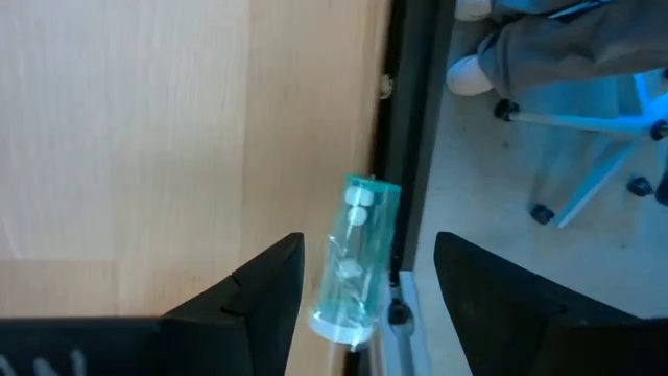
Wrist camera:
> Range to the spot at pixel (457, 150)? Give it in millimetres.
1024 mm
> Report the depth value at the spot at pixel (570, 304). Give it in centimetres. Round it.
6 cm
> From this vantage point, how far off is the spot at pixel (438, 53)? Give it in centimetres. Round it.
14 cm
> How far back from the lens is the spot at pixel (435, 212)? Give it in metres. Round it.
1.06 m
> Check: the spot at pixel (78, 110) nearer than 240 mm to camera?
yes
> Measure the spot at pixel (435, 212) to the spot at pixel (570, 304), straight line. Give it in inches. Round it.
41 in
